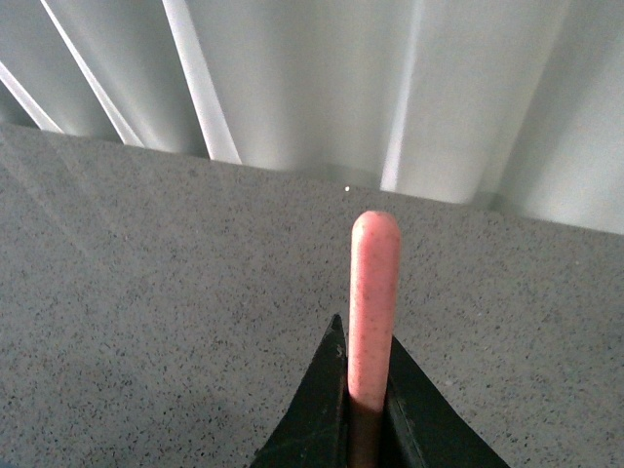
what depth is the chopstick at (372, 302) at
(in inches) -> 2.6 in.
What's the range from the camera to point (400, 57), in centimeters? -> 28.5 cm.
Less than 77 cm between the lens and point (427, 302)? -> Yep.
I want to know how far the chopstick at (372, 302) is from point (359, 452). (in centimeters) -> 3.2 cm.
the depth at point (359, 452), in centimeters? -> 7.5 cm.
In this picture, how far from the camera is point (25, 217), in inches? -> 16.4 in.
